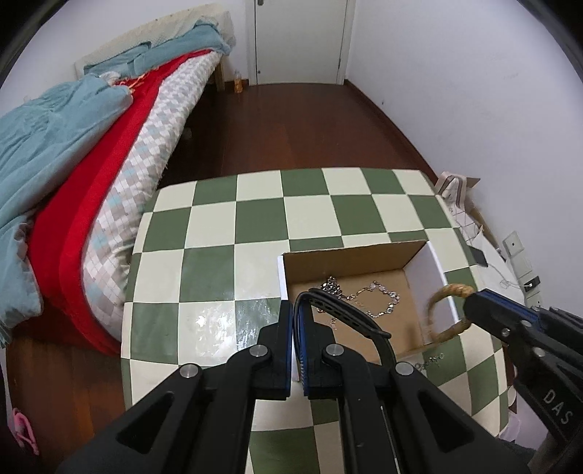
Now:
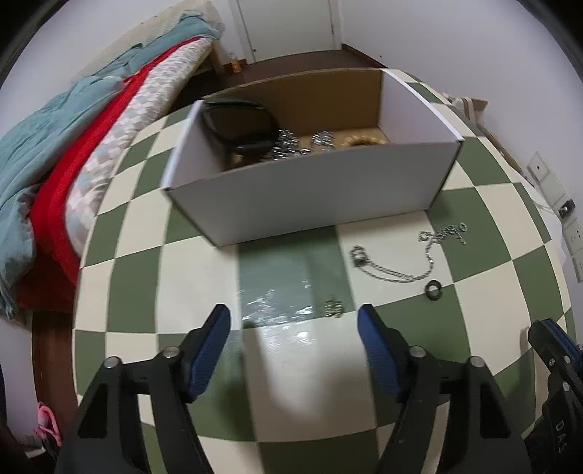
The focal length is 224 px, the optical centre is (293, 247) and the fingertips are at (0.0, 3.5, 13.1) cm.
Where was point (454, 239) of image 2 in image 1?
[434, 365]
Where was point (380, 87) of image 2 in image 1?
[415, 254]
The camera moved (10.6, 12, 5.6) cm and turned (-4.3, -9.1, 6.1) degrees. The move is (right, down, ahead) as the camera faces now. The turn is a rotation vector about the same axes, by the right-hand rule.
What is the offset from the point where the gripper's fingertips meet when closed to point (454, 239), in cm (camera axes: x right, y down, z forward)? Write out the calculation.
Match in image 1: (434, 365)
Lens distortion: too large to triangulate
Depth ≈ 13.9 cm
Right of the camera ≈ 12.4 cm
Down from the camera ≈ -0.6 cm
From the fingertips = (right, down, depth) − fingertips = (12.4, -0.6, 13.9) − (0.0, 3.5, 13.1) = (12.4, -4.1, 0.8) cm
If I closed now, would that point be between the fingertips? no
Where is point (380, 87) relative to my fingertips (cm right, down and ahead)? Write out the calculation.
Match in image 1: (415, 254)
Lens distortion: too large to triangulate
Depth ≈ 16.1 cm
Right of the camera ≈ 8.4 cm
Down from the camera ≈ -15.3 cm
From the fingertips = (right, down, depth) − fingertips = (8.4, -15.3, 16.1) − (0.0, 3.5, 13.1) = (8.4, -18.8, 3.0) cm
If I closed now, would that point be between the fingertips? no
